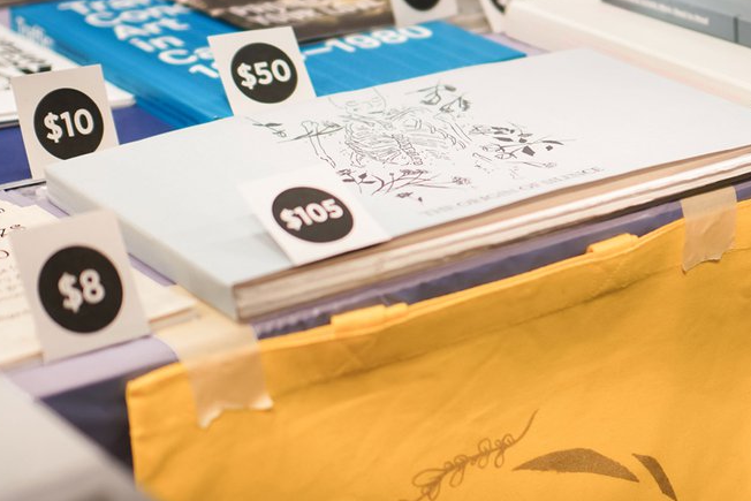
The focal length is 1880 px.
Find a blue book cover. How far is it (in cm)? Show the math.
Position in the image: (184, 57)
Edge pixels: (12, 25), (516, 57)
Apparent span = √((516 − 12)² + (57 − 25)²) = 505 px
Actual span ≈ 32.2 cm
Depth = focal length × actual span ÷ apparent span = 1880 × 32.2 ÷ 505 = 119.9 cm
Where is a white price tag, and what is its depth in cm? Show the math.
Position in the image: (78, 285)
Edge pixels: (55, 222), (101, 347)
Apparent span = √((101 − 55)² + (347 − 222)²) = 133 px
Actual span ≈ 6.1 cm
Depth = focal length × actual span ÷ apparent span = 1880 × 6.1 ÷ 133 = 86.2 cm
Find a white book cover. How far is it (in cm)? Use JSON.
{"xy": [404, 159], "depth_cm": 98.7}
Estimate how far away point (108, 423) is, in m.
0.87
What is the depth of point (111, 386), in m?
0.86
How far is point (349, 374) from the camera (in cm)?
91.7
